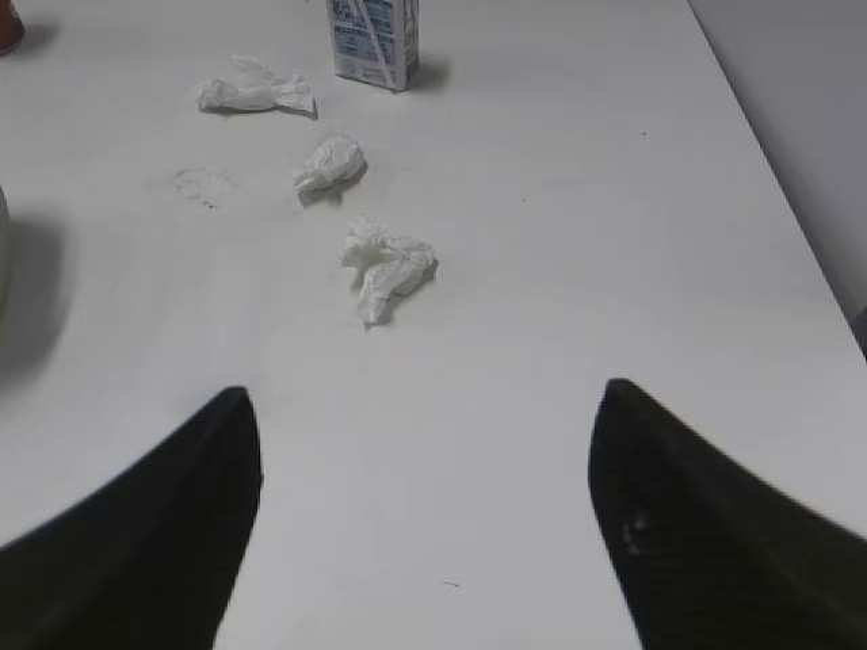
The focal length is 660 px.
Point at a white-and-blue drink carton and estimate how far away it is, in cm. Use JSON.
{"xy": [374, 39], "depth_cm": 51.4}
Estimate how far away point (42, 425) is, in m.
0.352
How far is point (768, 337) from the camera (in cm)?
39.1
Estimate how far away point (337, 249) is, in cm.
43.4
